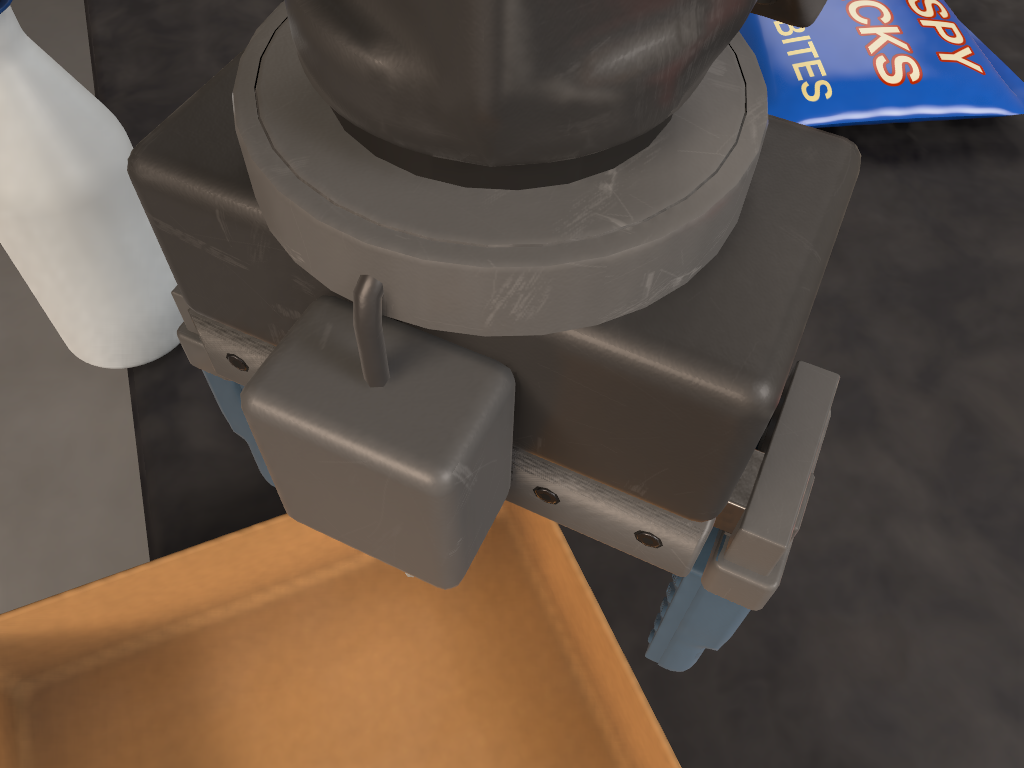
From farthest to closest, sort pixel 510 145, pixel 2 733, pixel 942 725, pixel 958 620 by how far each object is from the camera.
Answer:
pixel 958 620
pixel 942 725
pixel 2 733
pixel 510 145

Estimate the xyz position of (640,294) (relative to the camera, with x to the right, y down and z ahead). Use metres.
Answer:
(0.015, -0.011, 0.102)

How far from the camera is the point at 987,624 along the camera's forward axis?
0.373 metres

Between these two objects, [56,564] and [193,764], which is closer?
[193,764]

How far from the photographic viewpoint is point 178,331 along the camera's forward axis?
0.169m

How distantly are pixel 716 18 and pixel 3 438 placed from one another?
1.410m

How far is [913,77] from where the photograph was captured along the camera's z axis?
0.549 m

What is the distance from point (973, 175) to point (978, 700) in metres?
0.344

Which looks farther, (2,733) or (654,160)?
(2,733)

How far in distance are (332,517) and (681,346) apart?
58mm

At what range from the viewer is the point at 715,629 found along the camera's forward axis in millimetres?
165

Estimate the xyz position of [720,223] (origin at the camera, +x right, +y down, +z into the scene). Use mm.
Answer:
(25, -20, 104)

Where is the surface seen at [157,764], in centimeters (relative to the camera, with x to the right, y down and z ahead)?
(-13.6, 14.6, 32.6)

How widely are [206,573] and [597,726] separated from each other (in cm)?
16.6

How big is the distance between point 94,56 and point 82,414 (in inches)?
32.74

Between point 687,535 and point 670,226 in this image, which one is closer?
point 670,226

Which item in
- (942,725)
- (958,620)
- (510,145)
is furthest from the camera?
(958,620)

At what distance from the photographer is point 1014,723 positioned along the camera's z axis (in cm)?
34.9

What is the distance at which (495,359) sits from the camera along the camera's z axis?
114 mm

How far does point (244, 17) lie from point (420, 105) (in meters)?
0.616

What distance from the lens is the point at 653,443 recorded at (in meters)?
0.113

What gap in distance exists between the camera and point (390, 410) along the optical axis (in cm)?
10.8

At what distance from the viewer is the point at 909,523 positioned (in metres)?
0.400
